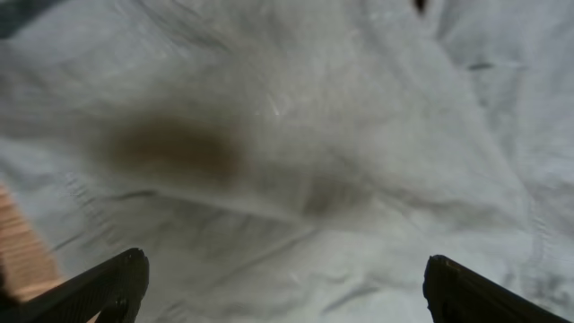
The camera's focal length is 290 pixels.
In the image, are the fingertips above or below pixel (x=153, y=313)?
above
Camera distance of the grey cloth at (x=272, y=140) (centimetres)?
20.4
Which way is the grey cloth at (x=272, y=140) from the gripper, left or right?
left
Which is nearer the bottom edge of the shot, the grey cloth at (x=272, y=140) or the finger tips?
the finger tips
